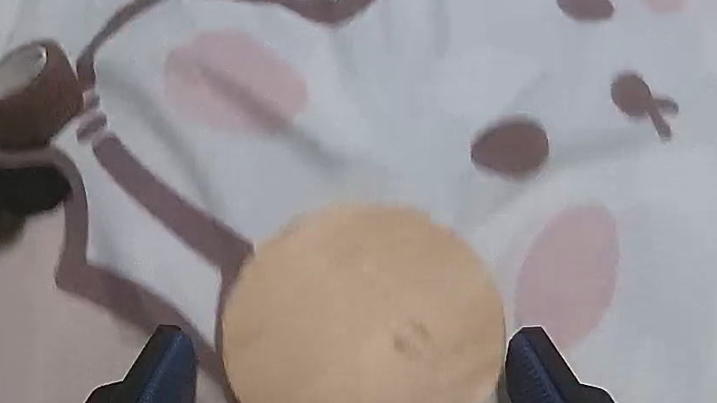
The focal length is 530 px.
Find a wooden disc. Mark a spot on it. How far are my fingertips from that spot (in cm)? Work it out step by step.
Where the fingertips would meet: at (357, 343), depth ≈ 12.9 cm
Wooden disc: at (364, 337), depth ≈ 11.8 cm
Ahead = object depth − fingertip depth = 11.8 − 12.9 = -1.1 cm
Right of the fingertips ≈ 0.1 cm
Down from the fingertips ≈ -0.4 cm
Straight-line distance = √(ahead² + right² + down²) = √((-1.1)² + 0.1² + (-0.4)²) = 1.2 cm
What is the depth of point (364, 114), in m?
0.170
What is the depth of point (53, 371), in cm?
12.8
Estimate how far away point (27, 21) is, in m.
0.212
